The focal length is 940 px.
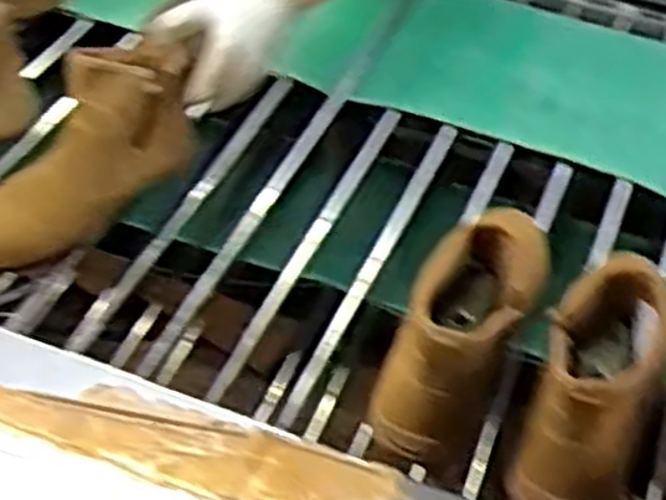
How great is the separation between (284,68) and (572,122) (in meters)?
0.355

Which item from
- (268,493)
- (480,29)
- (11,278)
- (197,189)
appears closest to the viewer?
(268,493)

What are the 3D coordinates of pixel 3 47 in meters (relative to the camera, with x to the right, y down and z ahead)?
(-0.316, -0.194, 0.925)

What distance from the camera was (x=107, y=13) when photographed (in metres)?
1.124

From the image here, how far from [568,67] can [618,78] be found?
6.4cm

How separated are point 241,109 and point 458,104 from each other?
24.9 cm

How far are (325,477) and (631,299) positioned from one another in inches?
10.78

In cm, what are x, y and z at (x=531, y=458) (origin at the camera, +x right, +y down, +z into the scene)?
(15.5, 16.3, 72.5)

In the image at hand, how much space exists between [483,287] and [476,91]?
42.6cm

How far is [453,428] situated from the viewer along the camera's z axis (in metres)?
1.238

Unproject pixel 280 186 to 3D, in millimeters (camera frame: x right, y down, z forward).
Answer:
(-55, -67, 998)

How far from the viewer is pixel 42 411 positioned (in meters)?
0.768

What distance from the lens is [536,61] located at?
3.806ft

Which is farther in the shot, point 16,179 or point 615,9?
point 615,9

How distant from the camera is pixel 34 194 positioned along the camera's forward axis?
898 millimetres

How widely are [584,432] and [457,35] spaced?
63.8 centimetres

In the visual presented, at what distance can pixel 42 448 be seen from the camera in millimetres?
752

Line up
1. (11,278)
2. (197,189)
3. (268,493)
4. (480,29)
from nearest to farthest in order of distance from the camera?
(268,493)
(11,278)
(197,189)
(480,29)

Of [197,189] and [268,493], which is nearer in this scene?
[268,493]

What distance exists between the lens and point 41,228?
0.879 metres

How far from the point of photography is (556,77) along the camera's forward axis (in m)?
1.142

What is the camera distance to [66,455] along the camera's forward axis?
74.6 cm

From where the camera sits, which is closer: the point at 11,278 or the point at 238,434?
the point at 238,434
